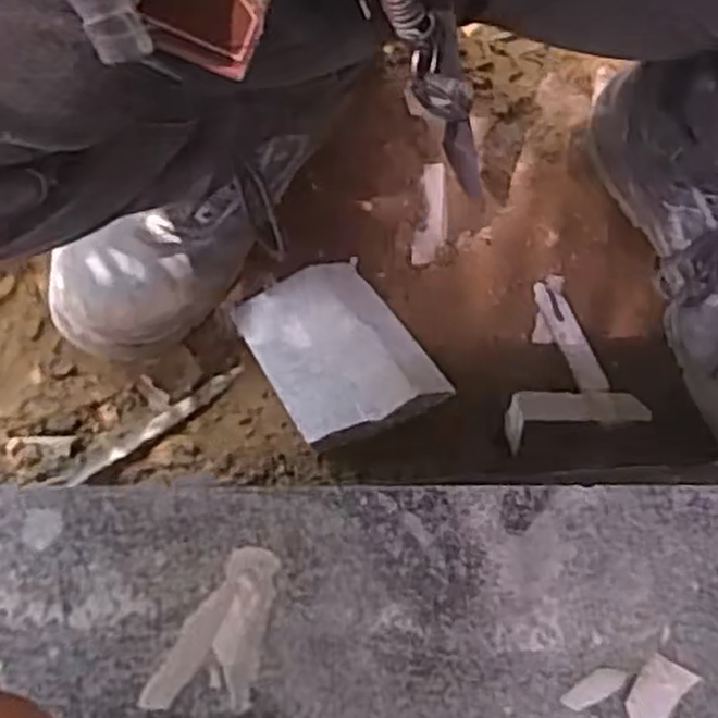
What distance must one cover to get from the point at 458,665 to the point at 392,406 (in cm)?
21.5

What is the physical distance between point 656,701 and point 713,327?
0.26 m

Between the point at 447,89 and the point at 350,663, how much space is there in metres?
0.26

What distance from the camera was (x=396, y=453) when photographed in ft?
1.65

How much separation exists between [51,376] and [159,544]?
0.31 metres

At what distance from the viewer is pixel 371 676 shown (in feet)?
0.95

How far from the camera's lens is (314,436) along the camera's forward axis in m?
0.49

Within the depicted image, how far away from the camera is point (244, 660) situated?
29.9 centimetres

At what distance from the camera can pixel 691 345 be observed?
475 mm

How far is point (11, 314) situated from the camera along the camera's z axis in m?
0.61

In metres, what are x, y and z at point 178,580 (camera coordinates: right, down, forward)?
(-0.060, 0.077, 0.313)

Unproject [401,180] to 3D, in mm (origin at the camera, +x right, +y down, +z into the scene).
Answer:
(34, -130, 597)

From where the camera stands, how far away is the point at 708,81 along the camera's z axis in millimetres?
339

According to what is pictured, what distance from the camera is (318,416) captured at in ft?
1.63

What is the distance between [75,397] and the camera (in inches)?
23.06

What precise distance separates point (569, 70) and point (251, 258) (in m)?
0.28

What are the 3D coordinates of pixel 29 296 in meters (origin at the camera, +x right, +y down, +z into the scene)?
(-0.217, -0.045, 0.614)
